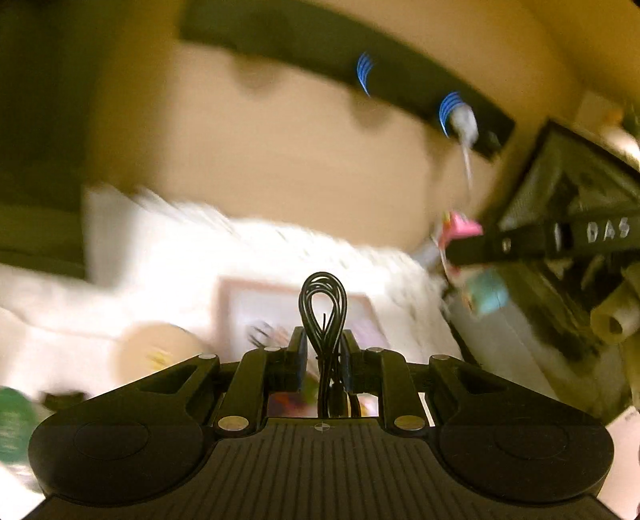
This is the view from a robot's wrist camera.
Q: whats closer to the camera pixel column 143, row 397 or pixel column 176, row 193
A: pixel column 143, row 397
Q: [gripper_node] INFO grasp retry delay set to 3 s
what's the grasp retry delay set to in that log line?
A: 3 s
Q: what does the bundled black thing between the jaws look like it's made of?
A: Plastic- or rubber-coated cable
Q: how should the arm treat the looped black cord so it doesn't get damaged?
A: Hold it gently around the bundle and avoid yanking or sharply kinking it.
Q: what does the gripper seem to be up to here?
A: It seems to be picking up or moving a bundled black cable.
